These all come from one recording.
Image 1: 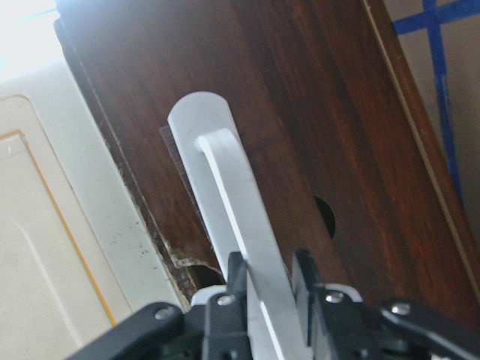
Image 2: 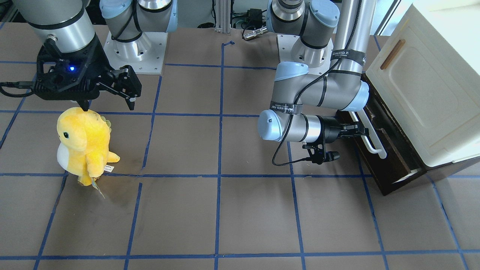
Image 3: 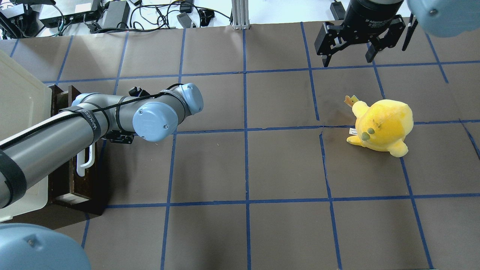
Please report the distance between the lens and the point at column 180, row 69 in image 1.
16.8 centimetres

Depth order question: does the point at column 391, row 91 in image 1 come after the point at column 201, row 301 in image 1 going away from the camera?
yes

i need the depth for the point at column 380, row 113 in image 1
24.0 centimetres

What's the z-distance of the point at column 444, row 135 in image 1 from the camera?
24.1 centimetres

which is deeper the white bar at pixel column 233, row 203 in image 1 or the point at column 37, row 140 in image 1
the point at column 37, row 140 in image 1

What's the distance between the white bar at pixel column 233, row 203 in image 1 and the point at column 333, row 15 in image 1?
16.3 centimetres

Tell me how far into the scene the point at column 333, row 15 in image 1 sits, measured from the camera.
23.2 centimetres

